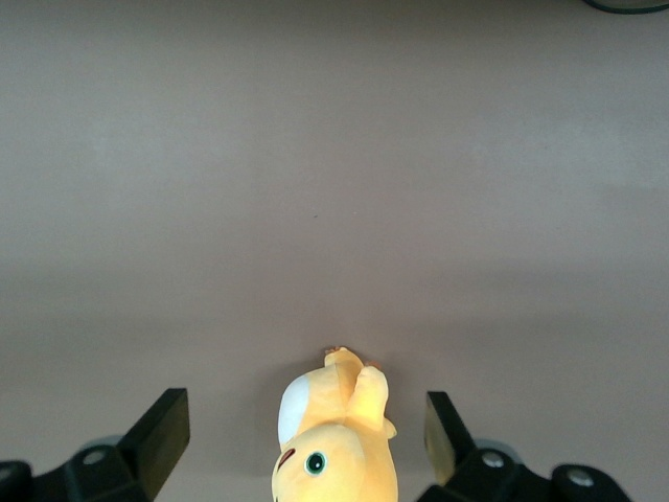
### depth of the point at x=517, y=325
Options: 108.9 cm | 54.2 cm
54.2 cm

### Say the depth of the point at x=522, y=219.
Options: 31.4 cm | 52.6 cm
52.6 cm

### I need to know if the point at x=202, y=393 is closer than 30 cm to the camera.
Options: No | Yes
No

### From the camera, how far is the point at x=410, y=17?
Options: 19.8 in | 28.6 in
19.8 in

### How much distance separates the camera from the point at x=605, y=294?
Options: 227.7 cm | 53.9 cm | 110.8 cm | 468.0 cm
53.9 cm

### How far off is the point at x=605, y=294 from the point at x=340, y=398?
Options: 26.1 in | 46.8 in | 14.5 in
14.5 in

